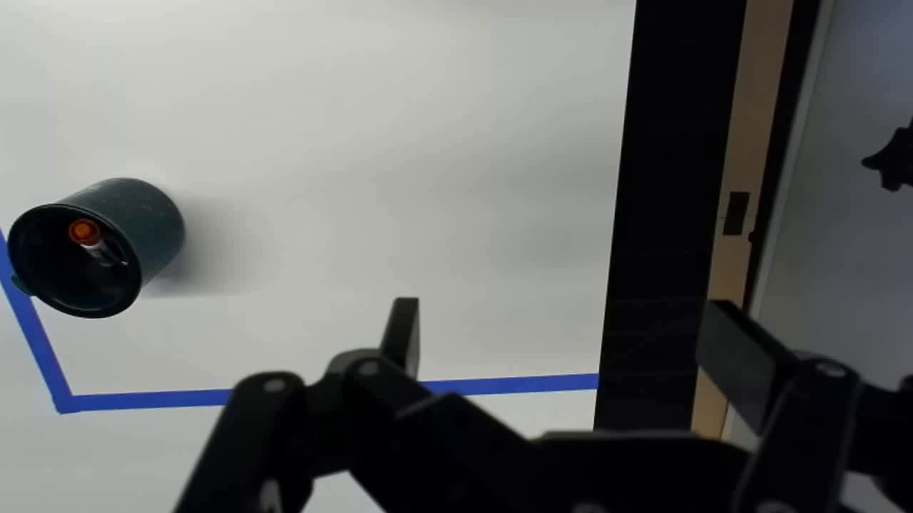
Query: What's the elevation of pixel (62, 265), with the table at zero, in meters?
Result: 0.07 m
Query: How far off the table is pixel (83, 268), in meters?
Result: 0.06 m
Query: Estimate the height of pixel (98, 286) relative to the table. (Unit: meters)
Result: 0.07 m
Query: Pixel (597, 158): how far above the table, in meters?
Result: 0.00 m
